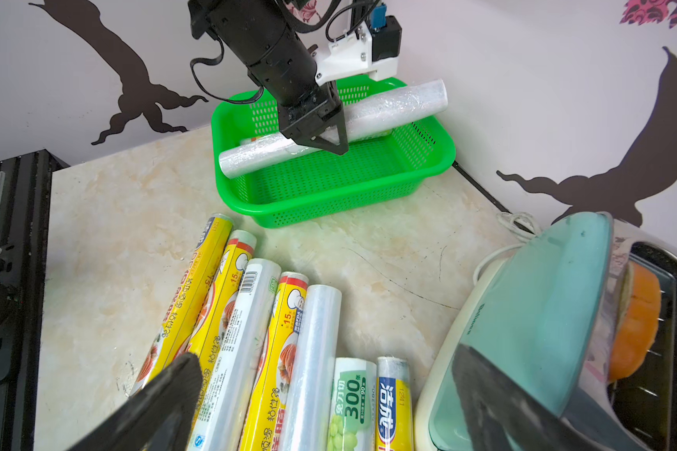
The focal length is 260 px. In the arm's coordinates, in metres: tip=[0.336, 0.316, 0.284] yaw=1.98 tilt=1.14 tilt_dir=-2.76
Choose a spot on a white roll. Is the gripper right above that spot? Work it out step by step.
White roll: pixel (307, 409)
Going straight down, the gripper lands at: (314, 412)
Offset right in the picture ≈ -0.007 m
Offset up in the picture ≈ 0.002 m
Picture right, in the arm's axes = (cos(yaw), sin(yaw)) = (cos(1.98), sin(1.98)) = (-0.398, 0.917)
Picture up, in the arm's axes = (-sin(yaw), cos(yaw)) = (-0.917, -0.398)
Move = offset right × picture right + offset up × picture up = -0.007 × (-0.398, 0.917) + 0.002 × (-0.917, -0.398) = (0.001, -0.007) m
New position = tip + move = (0.336, 0.316) + (0.001, -0.007) = (0.337, 0.309) m
Length of the move = √(0.001² + (-0.007)²) = 0.007 m
Lined up (within 0.02 m)? 0.007 < 0.02, so yes
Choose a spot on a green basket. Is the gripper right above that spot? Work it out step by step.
Green basket: pixel (289, 203)
Going straight down, the gripper lands at: (314, 412)
Offset right in the picture ≈ -0.044 m
Offset up in the picture ≈ 0.218 m
Picture right, in the arm's axes = (cos(yaw), sin(yaw)) = (cos(1.98), sin(1.98)) = (-0.398, 0.917)
Picture up, in the arm's axes = (-sin(yaw), cos(yaw)) = (-0.917, -0.398)
Move = offset right × picture right + offset up × picture up = -0.044 × (-0.398, 0.917) + 0.218 × (-0.917, -0.398) = (-0.182, -0.127) m
New position = tip + move = (0.336, 0.316) + (-0.182, -0.127) = (0.154, 0.189) m
Length of the move = √((-0.182)² + (-0.127)²) = 0.222 m
Lined up (within 0.02 m)? 0.222 ≥ 0.02, so no
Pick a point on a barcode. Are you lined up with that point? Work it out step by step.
Barcode: pixel (250, 276)
Going straight down, the gripper lands at: (314, 412)
Offset right in the picture ≈ -0.090 m
Offset up in the picture ≈ 0.135 m
Picture right, in the arm's axes = (cos(yaw), sin(yaw)) = (cos(1.98), sin(1.98)) = (-0.398, 0.917)
Picture up, in the arm's axes = (-sin(yaw), cos(yaw)) = (-0.917, -0.398)
Move = offset right × picture right + offset up × picture up = -0.090 × (-0.398, 0.917) + 0.135 × (-0.917, -0.398) = (-0.088, -0.136) m
New position = tip + move = (0.336, 0.316) + (-0.088, -0.136) = (0.248, 0.180) m
Length of the move = √((-0.088)² + (-0.136)²) = 0.162 m
Lined up (within 0.02 m)? 0.162 ≥ 0.02, so no
